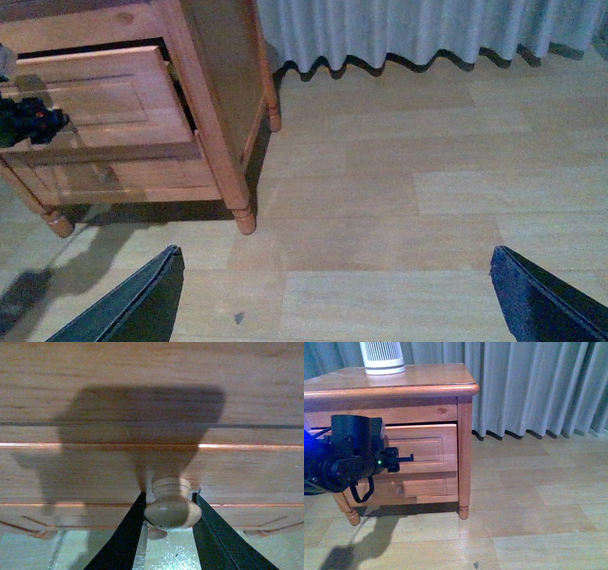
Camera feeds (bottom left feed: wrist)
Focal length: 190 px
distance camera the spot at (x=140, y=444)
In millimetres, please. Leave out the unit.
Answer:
63
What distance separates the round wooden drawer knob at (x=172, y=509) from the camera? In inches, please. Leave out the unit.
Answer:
2.9
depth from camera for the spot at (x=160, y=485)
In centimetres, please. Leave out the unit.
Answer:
8.3
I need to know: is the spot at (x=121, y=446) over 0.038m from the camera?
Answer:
yes
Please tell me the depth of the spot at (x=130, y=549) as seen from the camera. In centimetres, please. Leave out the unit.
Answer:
6.3
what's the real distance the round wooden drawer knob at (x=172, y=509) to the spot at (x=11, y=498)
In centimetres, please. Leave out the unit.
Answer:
9.7
